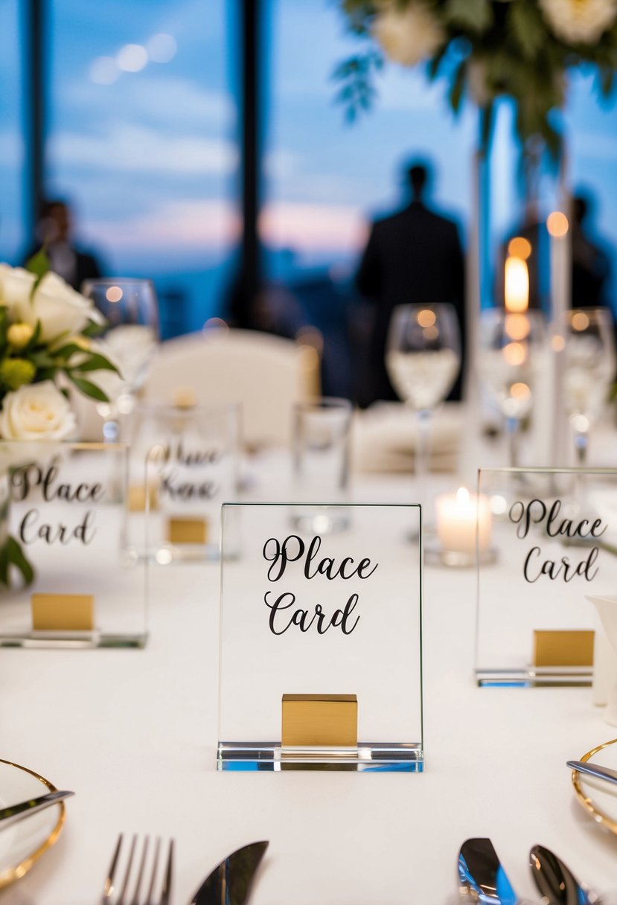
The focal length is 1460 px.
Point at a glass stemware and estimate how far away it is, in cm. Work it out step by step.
Position in the image: (423, 367)
Opposite edges: (420, 501), (423, 305)
Size in pixels = √((423 − 420)² + (501 − 305)²) = 196 px
True size ≈ 15.6 cm
Distance from the camera = focal length × true size / size in pixels = 1460 × 15.6 / 196 = 116.2 cm
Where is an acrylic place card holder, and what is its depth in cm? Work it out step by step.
Position in the image: (321, 639)
Opposite edges: (319, 505), (321, 767)
Size in pixels = √((321 − 319)² + (767 − 505)²) = 262 px
True size ≈ 13.5 cm
Distance from the camera = focal length × true size / size in pixels = 1460 × 13.5 / 262 = 75.2 cm
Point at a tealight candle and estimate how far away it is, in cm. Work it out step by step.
Position in the image: (463, 522)
Opposite edges: (457, 490), (471, 555)
Size in pixels = √((471 − 457)² + (555 − 490)²) = 66 px
True size ≈ 4.7 cm
Distance from the camera = focal length × true size / size in pixels = 1460 × 4.7 / 66 = 104.0 cm
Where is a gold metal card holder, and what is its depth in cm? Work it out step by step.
Position in the image: (319, 720)
Opposite edges: (282, 720), (356, 720)
Size in pixels = 356 − 282 = 74 px
True size ≈ 3.8 cm
Distance from the camera = focal length × true size / size in pixels = 1460 × 3.8 / 74 = 75.0 cm
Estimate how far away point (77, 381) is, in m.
0.930
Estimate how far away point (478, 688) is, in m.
0.823
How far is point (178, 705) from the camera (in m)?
0.797
